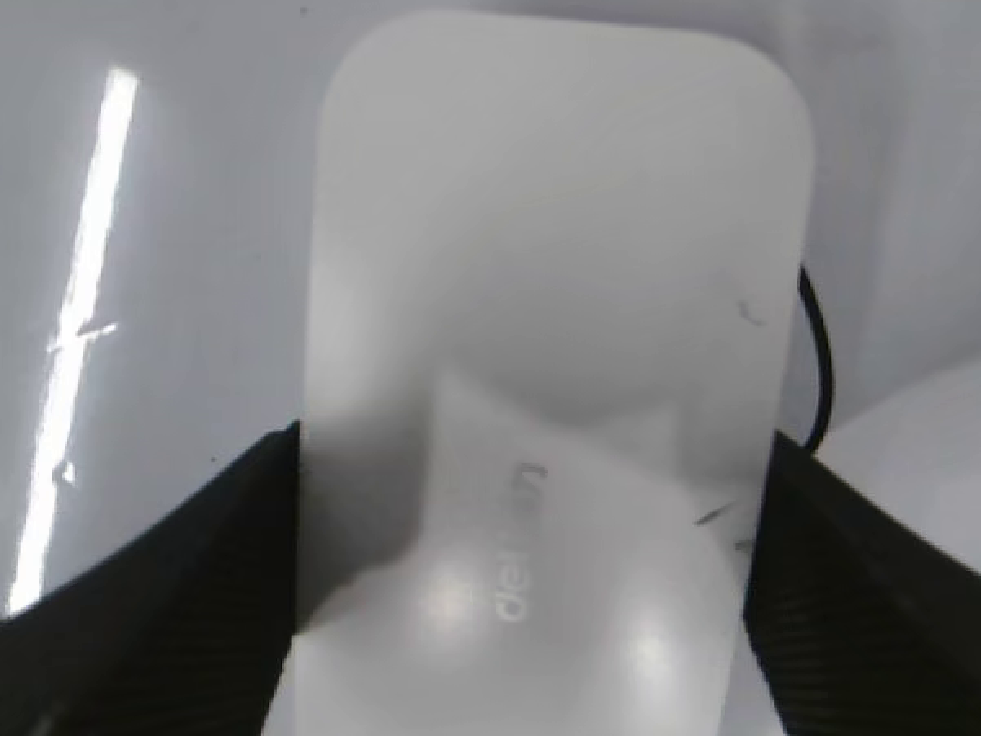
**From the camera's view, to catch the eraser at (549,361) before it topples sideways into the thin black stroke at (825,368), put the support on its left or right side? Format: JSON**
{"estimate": "right"}

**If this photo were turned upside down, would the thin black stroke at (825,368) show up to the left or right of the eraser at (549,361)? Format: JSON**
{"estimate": "left"}

